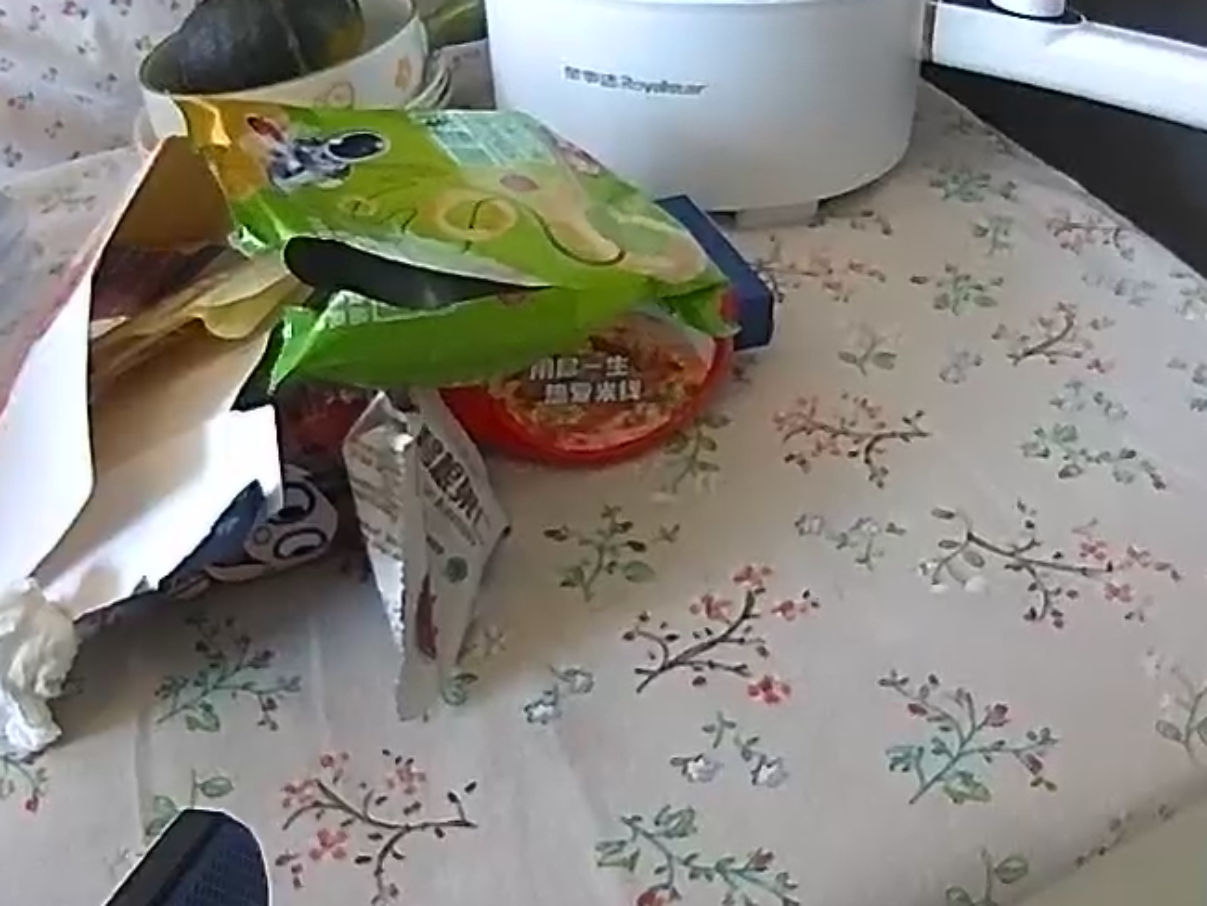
If the crumpled white tissue had to be moved to sit on the centre marker, should it go left or right?
Answer:
right
To slide the crumpled white tissue away from the centre of the photo, which side of it should I push, left or right?
Answer:
right
If the screen darkens row by row starting at the bottom, which of the red noodle cup or the crumpled white tissue goes dark first?
Answer:
the crumpled white tissue
In a Cartesian frame with y pointing up over the image, would subtracting the y of the red noodle cup from the y of the torn sachet at 428,544 give a negative or positive number?
Answer:
negative
